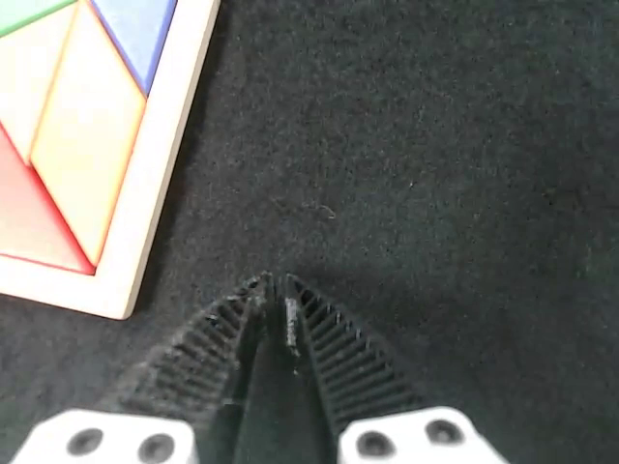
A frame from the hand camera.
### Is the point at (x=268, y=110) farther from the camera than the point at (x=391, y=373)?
Yes

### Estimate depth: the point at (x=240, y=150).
Around 0.136 m

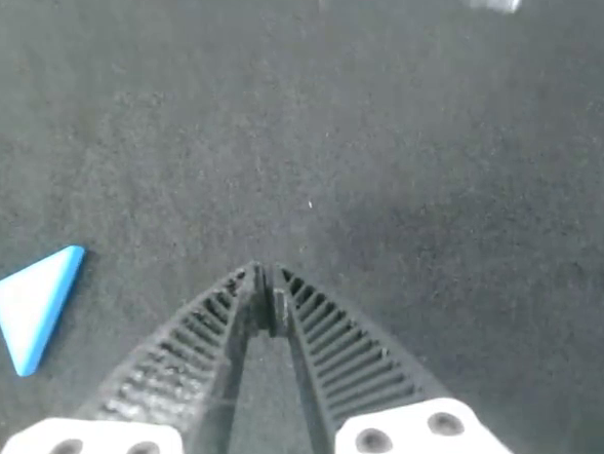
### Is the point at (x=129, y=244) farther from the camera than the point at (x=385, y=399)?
Yes

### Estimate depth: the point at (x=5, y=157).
Around 0.182 m

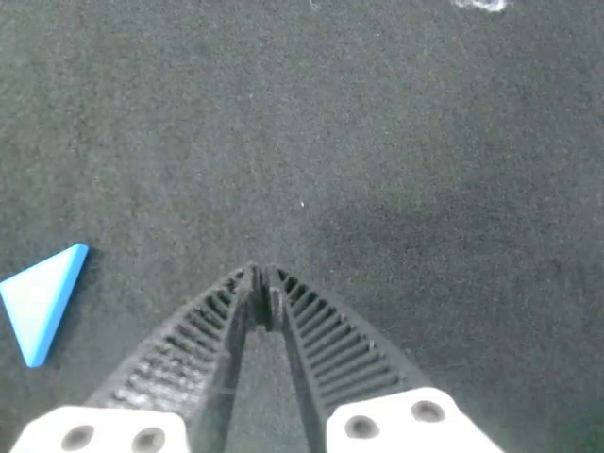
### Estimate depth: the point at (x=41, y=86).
Around 0.180 m

